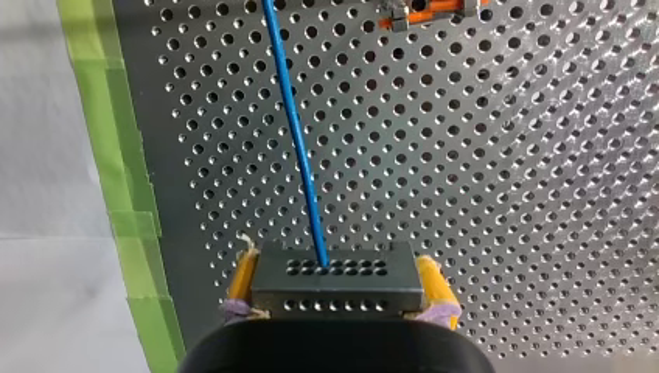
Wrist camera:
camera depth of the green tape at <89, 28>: 336mm.
